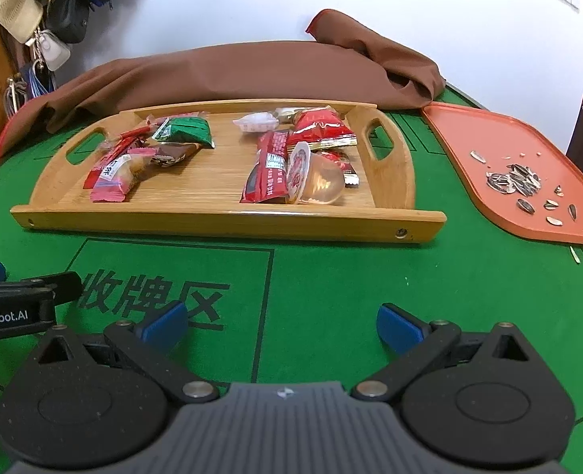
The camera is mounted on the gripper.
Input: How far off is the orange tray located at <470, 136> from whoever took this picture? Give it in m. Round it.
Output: Approximately 0.37 m.
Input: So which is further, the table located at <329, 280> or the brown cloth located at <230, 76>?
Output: I think the brown cloth.
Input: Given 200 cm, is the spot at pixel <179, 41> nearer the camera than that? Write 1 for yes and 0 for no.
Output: 1
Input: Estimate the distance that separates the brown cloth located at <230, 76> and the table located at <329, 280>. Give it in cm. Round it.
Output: I get 39 cm.
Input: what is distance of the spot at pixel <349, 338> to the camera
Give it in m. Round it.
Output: The camera is 0.15 m from the spot at pixel <349, 338>.
